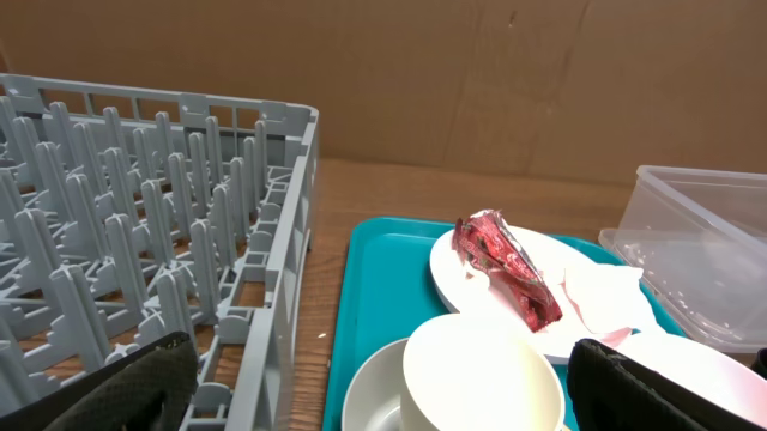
Q: I'd like the distance from the camera to the teal tray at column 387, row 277. [cm]
A: 37.6 centimetres
